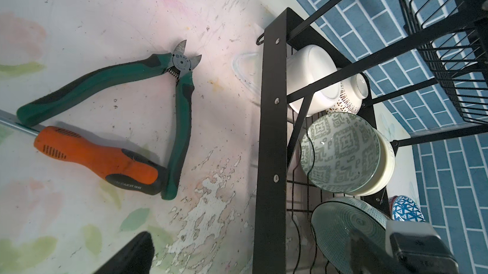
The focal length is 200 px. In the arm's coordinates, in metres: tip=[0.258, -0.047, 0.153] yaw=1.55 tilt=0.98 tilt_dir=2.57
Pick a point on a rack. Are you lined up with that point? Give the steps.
Rack: pixel (271, 130)
Going straight down, the gripper lands at: (157, 217)
Offset right in the picture ~ 0.113 m
Offset up in the picture ~ 0.093 m
Picture right, in the arm's axes = (cos(yaw), sin(yaw)) = (cos(1.55), sin(1.55)) = (0.021, 1.000)
Picture up, in the arm's axes = (-sin(yaw), cos(yaw)) = (-1.000, 0.021)
Move = offset right * picture right + offset up * picture up = 0.113 * (0.021, 1.000) + 0.093 * (-1.000, 0.021) = (-0.091, 0.115) m
Goal = tip + move = (0.258, -0.047) + (-0.091, 0.115) = (0.167, 0.068) m
Length of the move = sqrt((-0.091)**2 + 0.115**2) = 0.147 m
Lined up (within 0.02 m)? 0.147 >= 0.02, so no
